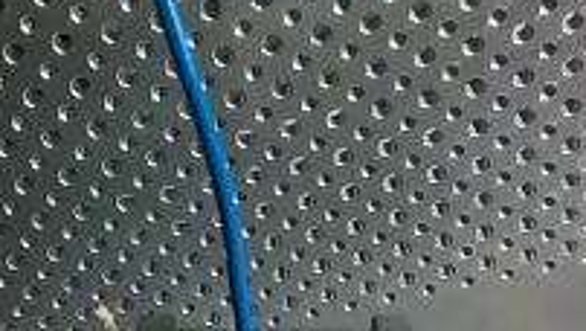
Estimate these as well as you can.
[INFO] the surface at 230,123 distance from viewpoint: 37.5 centimeters
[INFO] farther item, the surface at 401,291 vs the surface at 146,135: the surface at 401,291
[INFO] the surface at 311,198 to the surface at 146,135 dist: 8.1 centimeters
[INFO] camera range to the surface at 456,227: 41.8 centimeters
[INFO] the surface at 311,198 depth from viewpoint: 40.1 centimeters
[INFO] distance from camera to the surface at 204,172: 38.7 centimeters
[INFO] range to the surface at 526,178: 40.6 centimeters
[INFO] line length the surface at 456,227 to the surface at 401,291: 4.5 centimeters
